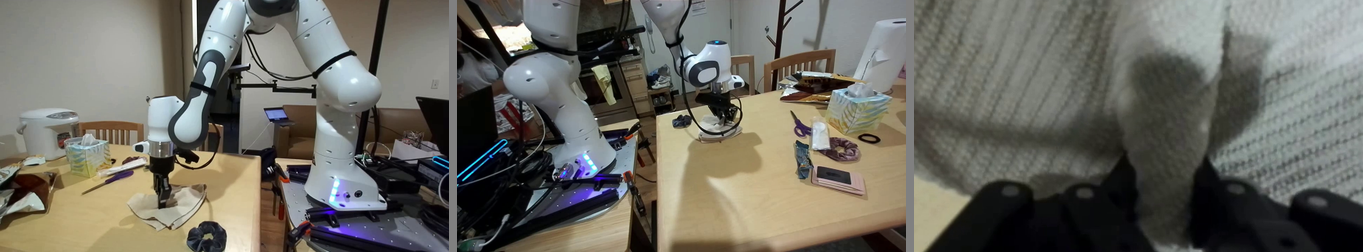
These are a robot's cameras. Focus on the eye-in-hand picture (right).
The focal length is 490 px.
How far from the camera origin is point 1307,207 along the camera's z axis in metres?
0.126

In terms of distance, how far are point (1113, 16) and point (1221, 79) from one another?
0.131 ft

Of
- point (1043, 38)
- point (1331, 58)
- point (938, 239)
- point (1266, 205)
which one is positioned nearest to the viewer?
point (938, 239)

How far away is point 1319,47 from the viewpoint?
6.64 inches

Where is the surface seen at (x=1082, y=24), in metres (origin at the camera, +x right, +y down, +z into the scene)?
(-0.018, -0.031, 0.151)

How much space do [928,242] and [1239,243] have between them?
128mm

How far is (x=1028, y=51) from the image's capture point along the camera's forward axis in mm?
151

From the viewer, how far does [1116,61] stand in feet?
0.498

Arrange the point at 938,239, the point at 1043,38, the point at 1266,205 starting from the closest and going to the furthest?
the point at 938,239
the point at 1266,205
the point at 1043,38

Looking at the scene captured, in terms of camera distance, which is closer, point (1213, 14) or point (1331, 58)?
point (1213, 14)

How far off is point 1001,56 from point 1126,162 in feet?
0.168

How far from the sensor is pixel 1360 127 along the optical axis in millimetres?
180

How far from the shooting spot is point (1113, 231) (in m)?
0.106

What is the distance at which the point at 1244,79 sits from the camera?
0.164m

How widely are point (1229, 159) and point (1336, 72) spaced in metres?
0.044

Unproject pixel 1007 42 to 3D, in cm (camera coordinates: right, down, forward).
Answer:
(-4.1, -2.6, 14.9)

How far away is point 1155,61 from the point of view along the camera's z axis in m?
0.145

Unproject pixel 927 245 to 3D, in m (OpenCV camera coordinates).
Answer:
(-0.083, 0.047, 0.184)

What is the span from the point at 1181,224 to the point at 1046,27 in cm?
7.6

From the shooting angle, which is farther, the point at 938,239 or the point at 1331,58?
the point at 1331,58

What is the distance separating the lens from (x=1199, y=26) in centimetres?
14.6

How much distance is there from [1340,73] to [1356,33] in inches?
0.53

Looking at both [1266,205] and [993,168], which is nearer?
[1266,205]
